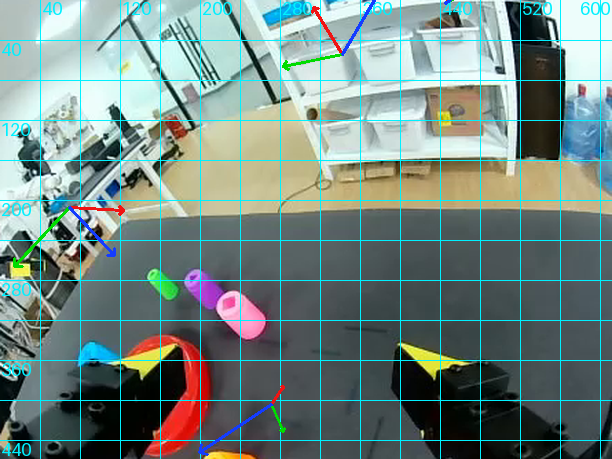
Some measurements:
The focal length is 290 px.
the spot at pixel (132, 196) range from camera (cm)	340.9
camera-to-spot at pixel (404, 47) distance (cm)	101.9
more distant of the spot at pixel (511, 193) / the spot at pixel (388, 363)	spot at pixel (511, 193)
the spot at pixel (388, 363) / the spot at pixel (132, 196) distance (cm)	401.4
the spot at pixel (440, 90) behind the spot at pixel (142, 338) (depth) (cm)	84.9
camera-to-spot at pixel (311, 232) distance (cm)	42.1
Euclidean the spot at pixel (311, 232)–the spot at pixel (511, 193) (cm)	128.5
